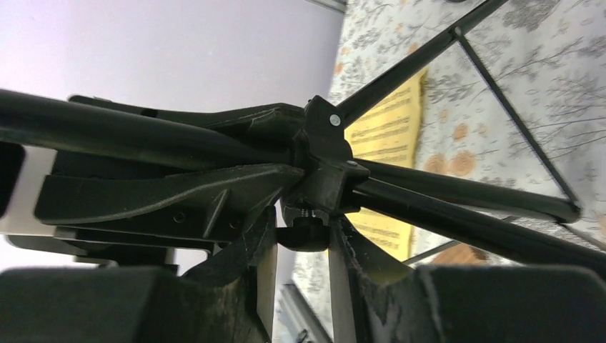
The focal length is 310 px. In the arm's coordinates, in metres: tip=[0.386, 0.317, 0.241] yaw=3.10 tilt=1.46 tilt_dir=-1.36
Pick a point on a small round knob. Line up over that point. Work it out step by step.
Small round knob: at (306, 238)
Going straight down, the gripper lands at: (304, 212)
Error right in the image ~ 0.006 m
Error up in the image ~ -0.013 m
Image right, in the arm's axes = (cos(yaw), sin(yaw)) = (cos(3.10), sin(3.10)) = (-0.999, 0.042)
Image up, in the arm's axes = (-sin(yaw), cos(yaw)) = (-0.042, -0.999)
Move = error right * image right + error up * image up = 0.006 * (-0.999, 0.042) + (-0.013) * (-0.042, -0.999) = (-0.005, 0.013) m
Goal = tip + move = (0.386, 0.317) + (-0.005, 0.013) = (0.381, 0.330) m
Distance to move = sqrt((-0.005)**2 + 0.013**2) = 0.014 m
Already lined up (within 0.02 m)? 0.014 < 0.02, so yes
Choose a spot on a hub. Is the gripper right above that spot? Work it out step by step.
Hub: at (325, 153)
Going straight down, the gripper lands at: (304, 212)
Error right in the image ~ 0.016 m
Error up in the image ~ 0.026 m
Image right, in the arm's axes = (cos(yaw), sin(yaw)) = (cos(3.10), sin(3.10)) = (-0.999, 0.042)
Image up, in the arm's axes = (-sin(yaw), cos(yaw)) = (-0.042, -0.999)
Move = error right * image right + error up * image up = 0.016 * (-0.999, 0.042) + 0.026 * (-0.042, -0.999) = (-0.017, -0.025) m
Goal = tip + move = (0.386, 0.317) + (-0.017, -0.025) = (0.369, 0.292) m
Distance to move = sqrt((-0.017)**2 + (-0.025)**2) = 0.030 m
Lined up (within 0.02 m)? 0.030 >= 0.02, so no
